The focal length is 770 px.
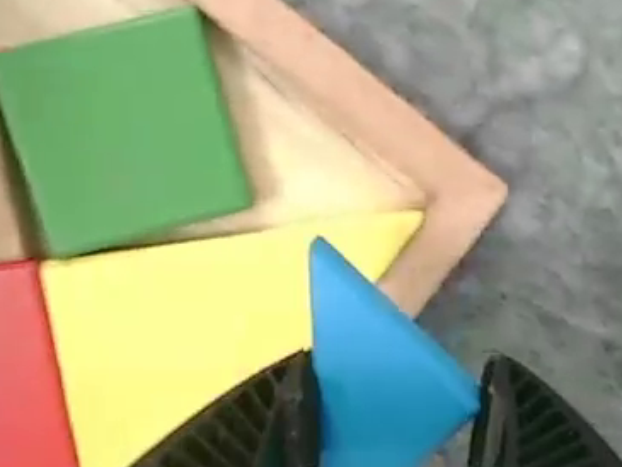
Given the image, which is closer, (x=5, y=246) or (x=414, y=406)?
(x=414, y=406)

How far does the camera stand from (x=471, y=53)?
14.4cm

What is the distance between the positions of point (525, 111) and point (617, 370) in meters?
0.056

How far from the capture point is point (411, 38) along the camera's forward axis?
0.144m

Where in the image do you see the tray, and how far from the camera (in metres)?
(353,106), 0.139 metres

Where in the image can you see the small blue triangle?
(372, 394)

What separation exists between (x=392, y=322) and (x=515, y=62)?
0.059 metres

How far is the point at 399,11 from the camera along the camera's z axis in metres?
0.144

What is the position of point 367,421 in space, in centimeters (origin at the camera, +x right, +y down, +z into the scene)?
(0.9, 3.0, 12.0)

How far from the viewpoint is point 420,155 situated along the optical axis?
0.457 feet

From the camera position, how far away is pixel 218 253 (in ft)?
0.463

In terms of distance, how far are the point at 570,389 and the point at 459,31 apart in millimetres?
75

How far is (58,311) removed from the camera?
0.142 metres

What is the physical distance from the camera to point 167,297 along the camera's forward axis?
0.465 ft

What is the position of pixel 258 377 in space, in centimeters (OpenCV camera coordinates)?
(-0.8, 2.2, 11.7)

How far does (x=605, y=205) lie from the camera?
14.8cm

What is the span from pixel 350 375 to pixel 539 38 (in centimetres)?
7.4

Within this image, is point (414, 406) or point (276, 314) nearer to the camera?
point (414, 406)
